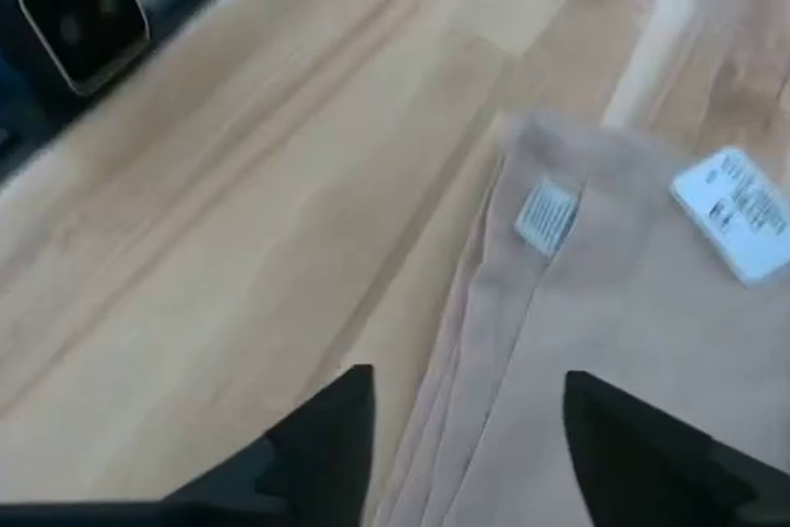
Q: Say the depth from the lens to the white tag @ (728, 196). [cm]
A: 23.0 cm
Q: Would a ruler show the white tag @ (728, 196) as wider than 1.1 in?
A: yes
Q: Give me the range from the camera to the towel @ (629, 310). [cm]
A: 20.7 cm
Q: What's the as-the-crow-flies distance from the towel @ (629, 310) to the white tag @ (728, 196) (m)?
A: 0.075 m
